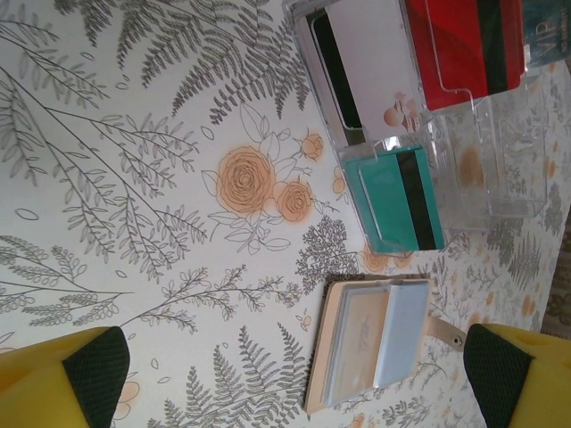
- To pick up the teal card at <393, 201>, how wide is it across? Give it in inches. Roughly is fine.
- Approximately 2 inches.
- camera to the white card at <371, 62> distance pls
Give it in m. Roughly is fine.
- Maybe 0.21 metres.
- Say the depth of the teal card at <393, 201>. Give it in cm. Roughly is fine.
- Roughly 25 centimetres from the viewpoint.
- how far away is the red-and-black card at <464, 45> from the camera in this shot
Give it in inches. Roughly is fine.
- The red-and-black card at <464, 45> sits about 8 inches away.
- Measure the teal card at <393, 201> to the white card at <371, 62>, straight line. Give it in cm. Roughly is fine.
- roughly 10 centimetres
